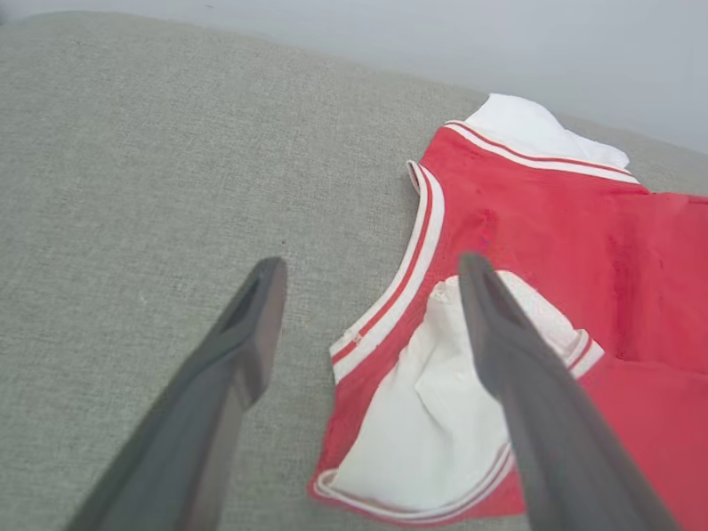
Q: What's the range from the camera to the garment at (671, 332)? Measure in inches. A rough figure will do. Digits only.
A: 10
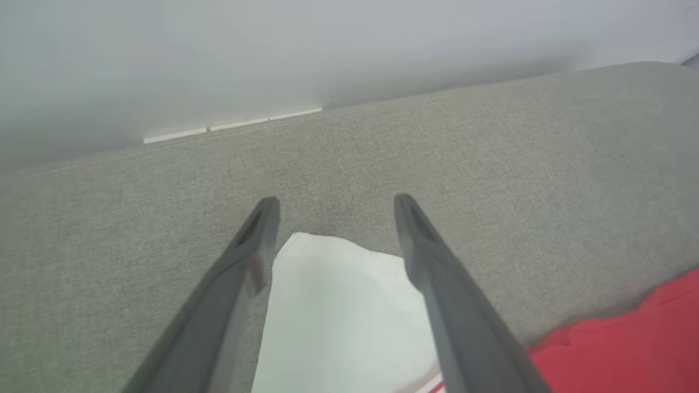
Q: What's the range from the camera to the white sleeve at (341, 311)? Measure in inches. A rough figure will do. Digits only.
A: 8
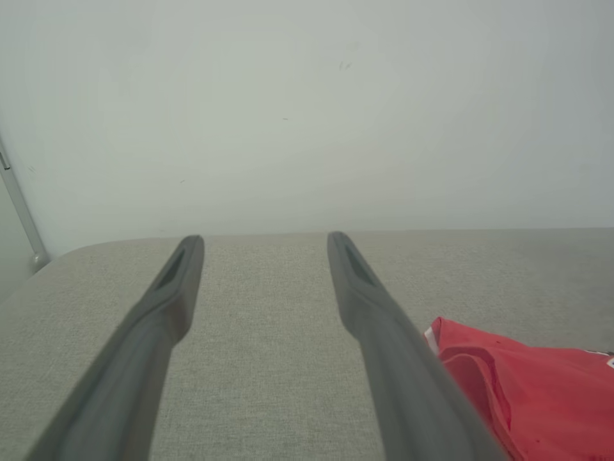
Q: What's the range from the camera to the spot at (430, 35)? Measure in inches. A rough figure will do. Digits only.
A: 21
